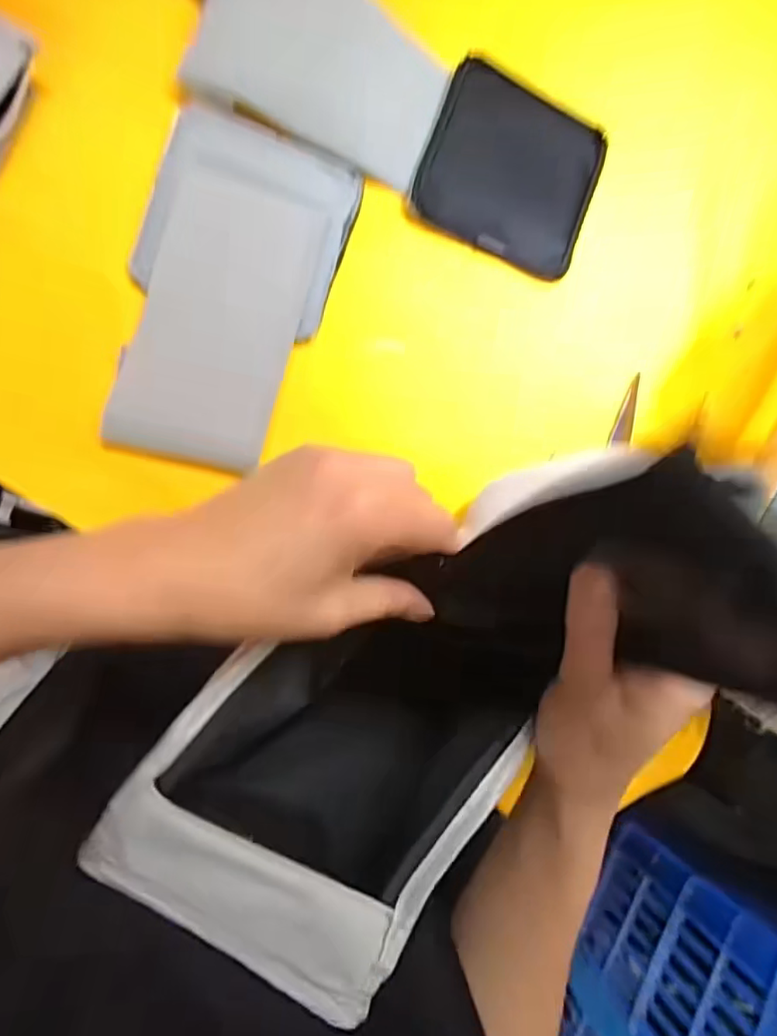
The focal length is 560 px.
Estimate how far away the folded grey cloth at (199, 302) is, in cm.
36.8
